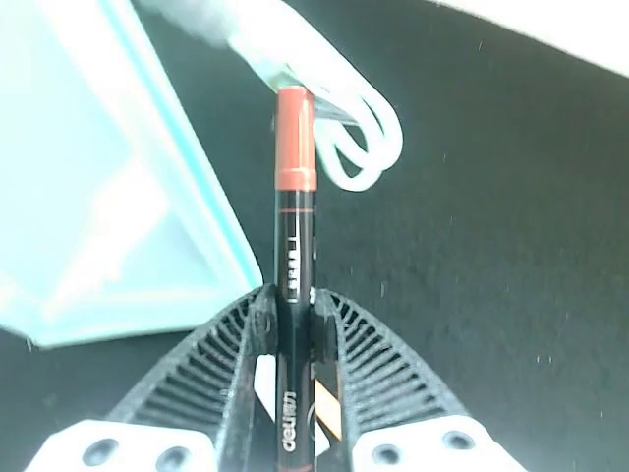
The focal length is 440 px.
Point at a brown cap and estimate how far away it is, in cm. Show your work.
Location: (296, 172)
Edges: (295, 87), (295, 190)
Apparent span = 190 - 87 = 103 px
Real span ≈ 3.2 cm
Distance from the camera = focal length · real span / apparent span = 440 · 3.2 / 103 = 13.7 cm
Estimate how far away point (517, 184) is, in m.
0.315
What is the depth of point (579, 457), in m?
0.225
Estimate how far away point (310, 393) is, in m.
0.134
